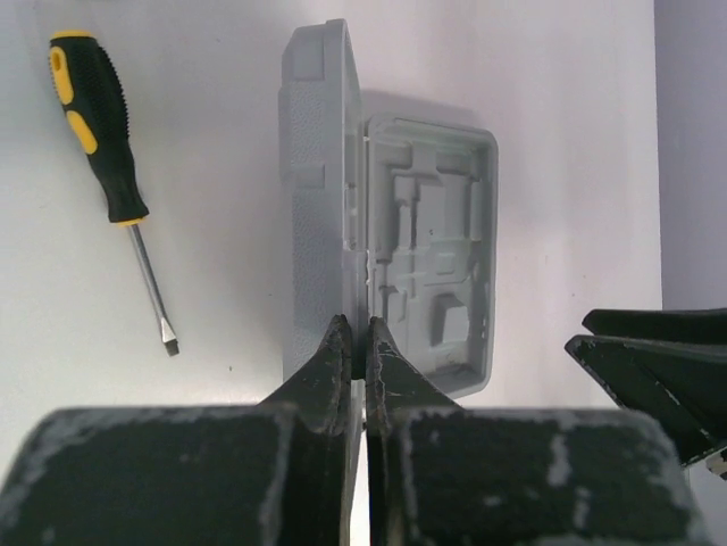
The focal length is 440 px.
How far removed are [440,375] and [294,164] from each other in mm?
239

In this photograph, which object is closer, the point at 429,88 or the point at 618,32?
the point at 429,88

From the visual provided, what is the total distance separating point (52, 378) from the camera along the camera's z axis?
0.684 feet

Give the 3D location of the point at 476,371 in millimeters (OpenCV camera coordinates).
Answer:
(90, 80, 363)

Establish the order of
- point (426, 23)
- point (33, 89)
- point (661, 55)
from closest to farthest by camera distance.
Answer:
point (33, 89), point (426, 23), point (661, 55)

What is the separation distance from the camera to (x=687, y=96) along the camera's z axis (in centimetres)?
53.5

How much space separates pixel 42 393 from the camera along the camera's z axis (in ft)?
0.679

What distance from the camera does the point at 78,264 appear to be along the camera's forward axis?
0.211 metres

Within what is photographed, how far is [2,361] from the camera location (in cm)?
19.8

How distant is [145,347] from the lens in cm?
23.1

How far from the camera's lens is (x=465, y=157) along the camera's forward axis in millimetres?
339

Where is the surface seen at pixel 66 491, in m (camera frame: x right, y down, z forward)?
(-0.021, 0.015, 0.030)

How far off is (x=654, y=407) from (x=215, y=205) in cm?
26.0

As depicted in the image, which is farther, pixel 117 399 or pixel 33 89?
pixel 117 399

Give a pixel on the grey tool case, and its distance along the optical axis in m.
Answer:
(398, 228), 0.303 m

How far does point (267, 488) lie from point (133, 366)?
230 mm

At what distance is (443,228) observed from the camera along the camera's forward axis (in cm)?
32.6

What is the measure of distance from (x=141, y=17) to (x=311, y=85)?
13.7 cm
